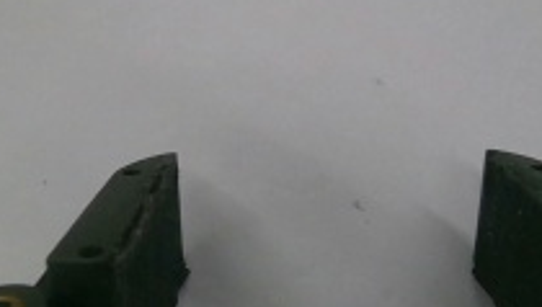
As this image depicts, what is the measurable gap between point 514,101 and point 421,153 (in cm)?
3.0

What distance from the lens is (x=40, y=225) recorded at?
126 millimetres

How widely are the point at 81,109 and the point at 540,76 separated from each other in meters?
0.12

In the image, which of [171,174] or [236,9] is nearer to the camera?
[171,174]

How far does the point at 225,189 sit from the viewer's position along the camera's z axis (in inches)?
5.23

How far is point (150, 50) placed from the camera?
15.3 centimetres

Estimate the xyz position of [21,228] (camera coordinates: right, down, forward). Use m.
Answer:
(-0.056, 0.017, 0.128)

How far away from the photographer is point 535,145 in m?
0.14

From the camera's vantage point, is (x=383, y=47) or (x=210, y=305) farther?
(x=383, y=47)

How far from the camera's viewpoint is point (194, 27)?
156 millimetres

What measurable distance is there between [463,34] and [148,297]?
4.51 inches

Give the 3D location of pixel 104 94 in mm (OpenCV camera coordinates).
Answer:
(-44, -16, 148)

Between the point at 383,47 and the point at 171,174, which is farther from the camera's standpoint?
the point at 383,47

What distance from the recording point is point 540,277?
0.08 m

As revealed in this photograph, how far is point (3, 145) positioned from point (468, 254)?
11.4cm

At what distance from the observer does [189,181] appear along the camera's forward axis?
13.3 cm

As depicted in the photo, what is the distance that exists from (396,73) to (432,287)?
0.06 meters

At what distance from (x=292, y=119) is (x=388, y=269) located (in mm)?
44

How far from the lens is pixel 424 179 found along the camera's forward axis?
5.35 inches

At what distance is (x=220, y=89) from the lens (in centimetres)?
14.8

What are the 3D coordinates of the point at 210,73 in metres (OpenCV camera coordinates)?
(-0.016, -0.021, 0.150)
